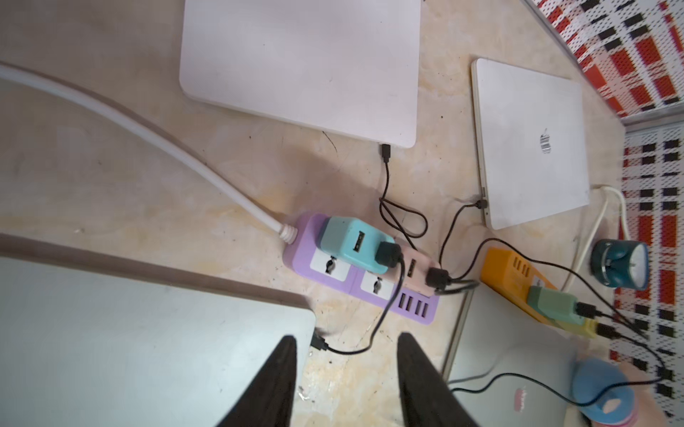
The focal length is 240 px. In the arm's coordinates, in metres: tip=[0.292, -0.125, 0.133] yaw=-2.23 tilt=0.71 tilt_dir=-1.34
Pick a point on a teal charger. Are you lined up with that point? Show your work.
Teal charger: at (348, 240)
Where the gripper would land if lowered vertically: (276, 284)
Offset right in the image ≈ 0.027 m
Offset up in the image ≈ 0.037 m
Image right, in the arm's axes = (cos(yaw), sin(yaw)) = (cos(-2.23), sin(-2.23)) = (-0.612, -0.790)
Image up, in the arm's axes = (-sin(yaw), cos(yaw)) = (0.790, -0.612)
Move = offset right × image right + offset up × image up = 0.027 × (-0.612, -0.790) + 0.037 × (0.790, -0.612) = (0.013, -0.044) m
Goal = tip + move = (0.292, -0.125) + (0.013, -0.044) = (0.305, -0.169) m
Distance to move = √(0.013² + (-0.044)²) = 0.046 m
Lined up (within 0.02 m)? 0.046 ≥ 0.02, so no
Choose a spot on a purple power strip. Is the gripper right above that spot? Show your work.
Purple power strip: at (305, 230)
Where the gripper would land if lowered vertically: (276, 284)
Offset right in the image ≈ 0.015 m
Offset up in the image ≈ 0.043 m
Image right, in the arm's axes = (cos(yaw), sin(yaw)) = (cos(-2.23), sin(-2.23)) = (-0.612, -0.790)
Image up, in the arm's axes = (-sin(yaw), cos(yaw)) = (0.790, -0.612)
Move = offset right × image right + offset up × image up = 0.015 × (-0.612, -0.790) + 0.043 × (0.790, -0.612) = (0.025, -0.038) m
Goal = tip + move = (0.292, -0.125) + (0.025, -0.038) = (0.317, -0.163) m
Distance to move = √(0.025² + (-0.038)²) = 0.045 m
Lined up (within 0.02 m)? 0.045 ≥ 0.02, so no
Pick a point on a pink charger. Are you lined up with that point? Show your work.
Pink charger: at (418, 265)
Where the gripper would land if lowered vertically: (276, 284)
Offset right in the image ≈ 0.084 m
Offset up in the image ≈ 0.018 m
Image right, in the arm's axes = (cos(yaw), sin(yaw)) = (cos(-2.23), sin(-2.23)) = (-0.612, -0.790)
Image up, in the arm's axes = (-sin(yaw), cos(yaw)) = (0.790, -0.612)
Move = offset right × image right + offset up × image up = 0.084 × (-0.612, -0.790) + 0.018 × (0.790, -0.612) = (-0.037, -0.077) m
Goal = tip + move = (0.292, -0.125) + (-0.037, -0.077) = (0.255, -0.202) m
Distance to move = √((-0.037)² + (-0.077)²) = 0.085 m
Lined up (within 0.02 m)? 0.085 ≥ 0.02, so no
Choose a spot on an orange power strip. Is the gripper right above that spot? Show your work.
Orange power strip: at (511, 269)
Where the gripper would land if lowered vertically: (276, 284)
Offset right in the image ≈ 0.281 m
Offset up in the image ≈ -0.007 m (as if seen from straight overhead; perspective puts the point's pixel above the landing spot)
Image right, in the arm's axes = (cos(yaw), sin(yaw)) = (cos(-2.23), sin(-2.23)) = (-0.612, -0.790)
Image up, in the arm's axes = (-sin(yaw), cos(yaw)) = (0.790, -0.612)
Move = offset right × image right + offset up × image up = 0.281 × (-0.612, -0.790) + (-0.007) × (0.790, -0.612) = (-0.178, -0.218) m
Goal = tip + move = (0.292, -0.125) + (-0.178, -0.218) = (0.114, -0.343) m
Distance to move = √((-0.178)² + (-0.218)²) = 0.281 m
Lined up (within 0.02 m)? 0.281 ≥ 0.02, so no
